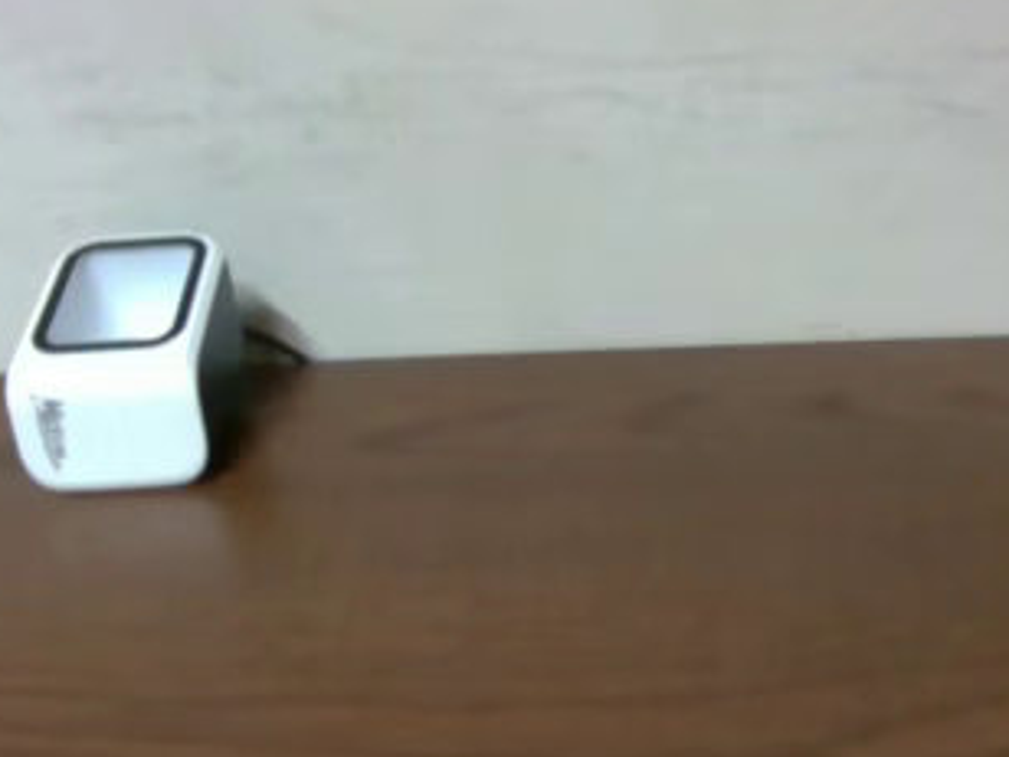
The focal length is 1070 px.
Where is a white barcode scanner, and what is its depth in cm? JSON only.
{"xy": [122, 391], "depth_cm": 47.0}
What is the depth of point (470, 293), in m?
0.595
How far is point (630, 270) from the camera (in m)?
0.586
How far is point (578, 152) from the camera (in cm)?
55.3
